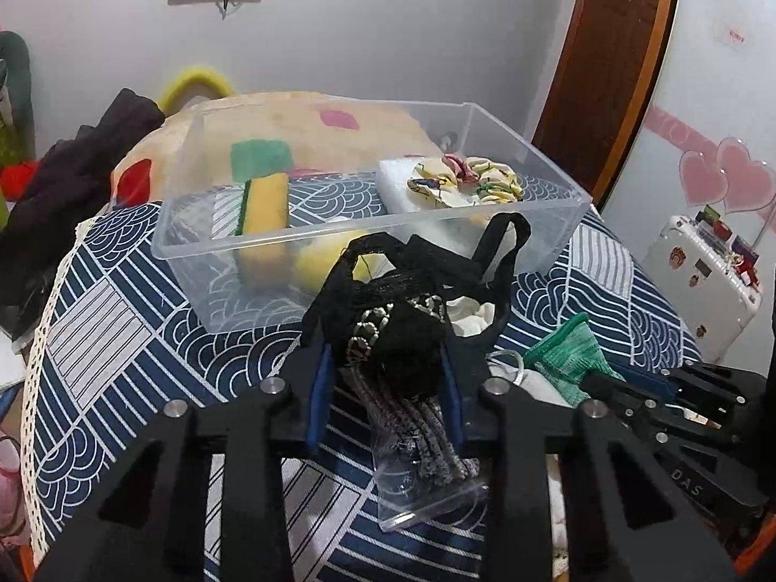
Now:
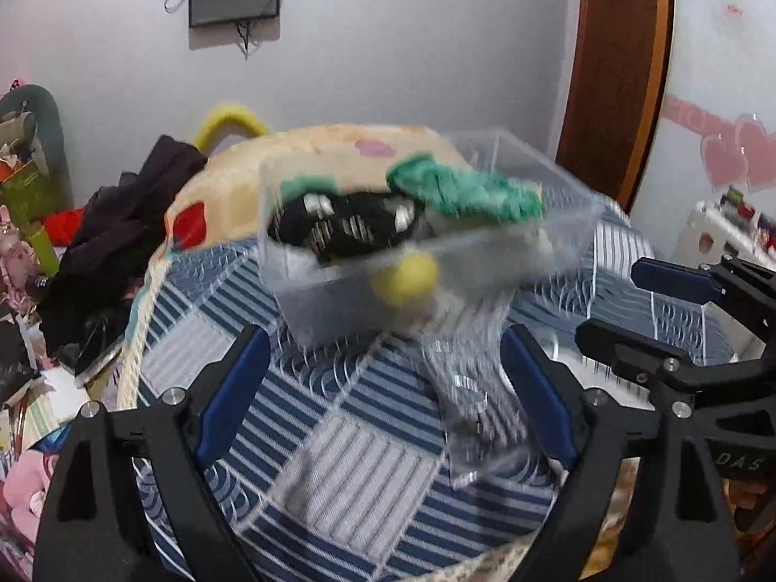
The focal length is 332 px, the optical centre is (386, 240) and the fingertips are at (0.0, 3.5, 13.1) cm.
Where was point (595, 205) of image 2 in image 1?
[581, 200]
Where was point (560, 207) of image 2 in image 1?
[535, 198]
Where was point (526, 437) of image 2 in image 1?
[475, 472]
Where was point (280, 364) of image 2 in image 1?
[186, 354]
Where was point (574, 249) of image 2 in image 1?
[548, 248]
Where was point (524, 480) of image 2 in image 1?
[468, 524]
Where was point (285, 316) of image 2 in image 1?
[188, 291]
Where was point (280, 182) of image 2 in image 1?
[232, 144]
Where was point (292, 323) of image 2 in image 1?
[199, 302]
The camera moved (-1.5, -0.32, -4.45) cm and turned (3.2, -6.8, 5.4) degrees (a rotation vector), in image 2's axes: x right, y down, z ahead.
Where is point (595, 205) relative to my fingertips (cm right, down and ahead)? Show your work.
Same point in image 1: (581, 200)
Lens distortion: too large to triangulate
Estimated depth: about 22.4 cm
Right of the camera: about 16.6 cm
Down from the camera: about -2.8 cm
From the fingertips = (right, down, depth) - fingertips = (16.6, -2.8, 22.4) - (0.0, 3.5, 13.1) = (16.6, -6.3, 9.3) cm
Between the fingers? no
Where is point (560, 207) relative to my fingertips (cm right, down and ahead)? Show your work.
Same point in image 1: (535, 198)
Lens distortion: too large to triangulate
Estimated depth: about 26.7 cm
Right of the camera: about 15.6 cm
Down from the camera: about -3.0 cm
From the fingertips = (right, down, depth) - fingertips = (15.6, -3.0, 26.7) - (0.0, 3.5, 13.1) = (15.6, -6.5, 13.6) cm
Between the fingers? no
